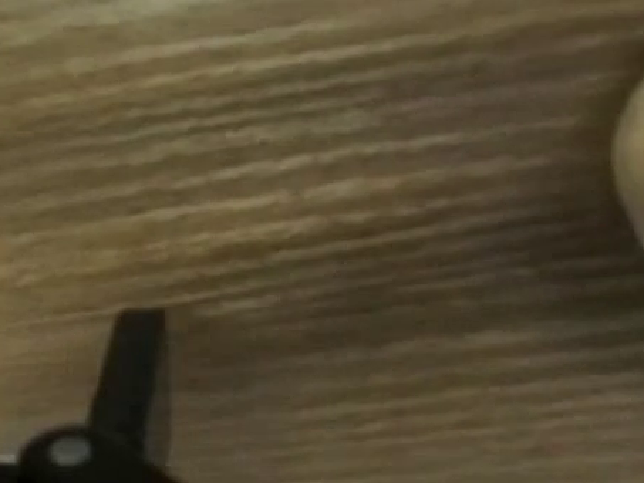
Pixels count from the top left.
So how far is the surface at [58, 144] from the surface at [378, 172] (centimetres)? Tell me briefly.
Around 5 centimeters.
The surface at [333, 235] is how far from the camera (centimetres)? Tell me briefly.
The camera is 16 centimeters from the surface at [333, 235].
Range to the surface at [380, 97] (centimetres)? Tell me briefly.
Maybe 15 centimeters.
